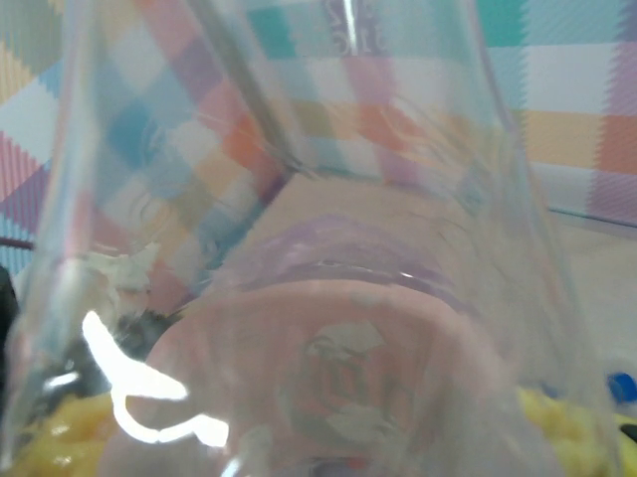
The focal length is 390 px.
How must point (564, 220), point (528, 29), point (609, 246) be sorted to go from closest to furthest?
1. point (528, 29)
2. point (609, 246)
3. point (564, 220)

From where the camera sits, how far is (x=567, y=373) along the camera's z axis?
16.93 inches

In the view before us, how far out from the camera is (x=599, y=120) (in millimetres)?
454

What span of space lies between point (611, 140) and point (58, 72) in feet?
2.434

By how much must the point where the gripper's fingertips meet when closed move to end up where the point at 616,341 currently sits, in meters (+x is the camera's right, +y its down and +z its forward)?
(0.351, 0.083, 0.358)

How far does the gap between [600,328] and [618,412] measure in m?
0.101

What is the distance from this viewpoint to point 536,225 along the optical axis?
57.1 cm

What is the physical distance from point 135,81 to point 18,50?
14.7 centimetres

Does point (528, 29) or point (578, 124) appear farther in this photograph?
point (578, 124)

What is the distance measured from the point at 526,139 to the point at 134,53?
0.558 meters

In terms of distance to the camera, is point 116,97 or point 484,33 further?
point 116,97

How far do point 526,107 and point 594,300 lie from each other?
0.259 metres

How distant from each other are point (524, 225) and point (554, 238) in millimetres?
44

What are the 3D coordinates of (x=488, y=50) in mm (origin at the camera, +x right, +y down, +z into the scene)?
(208, -227, 463)

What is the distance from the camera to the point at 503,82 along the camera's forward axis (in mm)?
486

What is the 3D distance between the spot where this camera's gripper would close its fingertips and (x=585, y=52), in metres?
0.483

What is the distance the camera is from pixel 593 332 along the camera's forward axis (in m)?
0.466

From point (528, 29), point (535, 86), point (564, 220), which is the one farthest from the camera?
point (564, 220)

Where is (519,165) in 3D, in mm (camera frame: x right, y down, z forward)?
(297, -108, 563)

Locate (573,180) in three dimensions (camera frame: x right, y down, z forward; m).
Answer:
(0.360, -0.083, 0.537)

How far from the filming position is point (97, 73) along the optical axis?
0.522 metres

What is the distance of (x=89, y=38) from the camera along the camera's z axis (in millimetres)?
499

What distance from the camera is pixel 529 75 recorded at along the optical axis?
46.0cm

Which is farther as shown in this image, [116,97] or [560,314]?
[116,97]

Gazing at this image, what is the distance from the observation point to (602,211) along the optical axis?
21.58 inches

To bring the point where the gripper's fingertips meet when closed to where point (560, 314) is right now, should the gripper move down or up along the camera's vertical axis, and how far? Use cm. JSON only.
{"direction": "down", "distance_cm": 5.9}

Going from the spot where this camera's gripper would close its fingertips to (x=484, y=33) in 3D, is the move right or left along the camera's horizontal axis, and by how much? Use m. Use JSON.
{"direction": "right", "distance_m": 0.197}
